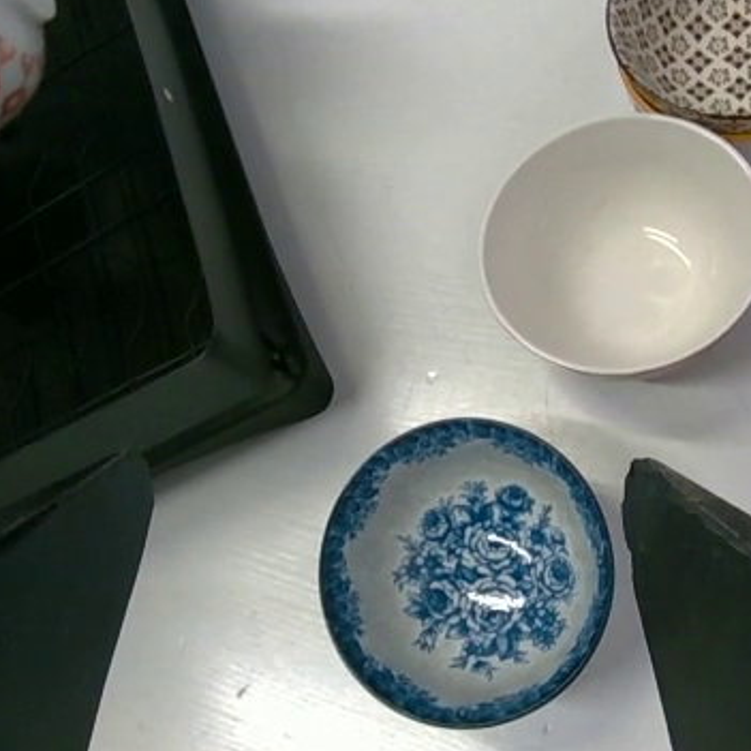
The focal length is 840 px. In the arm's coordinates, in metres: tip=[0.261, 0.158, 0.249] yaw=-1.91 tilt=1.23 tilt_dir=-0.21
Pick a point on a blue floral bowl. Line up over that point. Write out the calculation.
Blue floral bowl: at (467, 548)
Going straight down, the gripper lands at: (581, 577)
Offset right in the picture ≈ -0.053 m
Offset up in the picture ≈ 0.015 m
Picture right, in the arm's axes = (cos(yaw), sin(yaw)) = (cos(-1.91), sin(-1.91)) = (-0.333, -0.943)
Picture up, in the arm's axes = (-sin(yaw), cos(yaw)) = (0.943, -0.333)
Move = offset right * picture right + offset up * picture up = -0.053 * (-0.333, -0.943) + 0.015 * (0.943, -0.333) = (0.032, 0.045) m
Target = tip + move = (0.261, 0.158) + (0.032, 0.045) = (0.293, 0.203) m
Length of the move = sqrt(0.032^2 + 0.045^2) = 0.055 m
Already lined up (within 0.02 m)? 0.055 >= 0.02, so no
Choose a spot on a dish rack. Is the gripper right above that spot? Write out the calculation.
Dish rack: at (116, 313)
Going straight down, the gripper lands at: (581, 577)
Offset right in the picture ≈ -0.246 m
Offset up in the picture ≈ 0.148 m
Picture right, in the arm's axes = (cos(yaw), sin(yaw)) = (cos(-1.91), sin(-1.91)) = (-0.333, -0.943)
Picture up, in the arm's axes = (-sin(yaw), cos(yaw)) = (0.943, -0.333)
Move = offset right * picture right + offset up * picture up = -0.246 * (-0.333, -0.943) + 0.148 * (0.943, -0.333) = (0.221, 0.183) m
Target = tip + move = (0.261, 0.158) + (0.221, 0.183) = (0.482, 0.341) m
Length of the move = sqrt(0.221^2 + 0.183^2) = 0.287 m
Lined up (within 0.02 m)? 0.287 >= 0.02, so no
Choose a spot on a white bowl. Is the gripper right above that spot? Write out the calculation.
White bowl: at (623, 249)
Going straight down, the gripper lands at: (581, 577)
Offset right in the picture ≈ 0.025 m
Offset up in the picture ≈ 0.150 m
Picture right, in the arm's axes = (cos(yaw), sin(yaw)) = (cos(-1.91), sin(-1.91)) = (-0.333, -0.943)
Picture up, in the arm's axes = (-sin(yaw), cos(yaw)) = (0.943, -0.333)
Move = offset right * picture right + offset up * picture up = 0.025 * (-0.333, -0.943) + 0.150 * (0.943, -0.333) = (0.133, -0.074) m
Target = tip + move = (0.261, 0.158) + (0.133, -0.074) = (0.394, 0.084) m
Length of the move = sqrt(0.133^2 + (-0.074)^2) = 0.152 m
Lined up (within 0.02 m)? 0.152 >= 0.02, so no
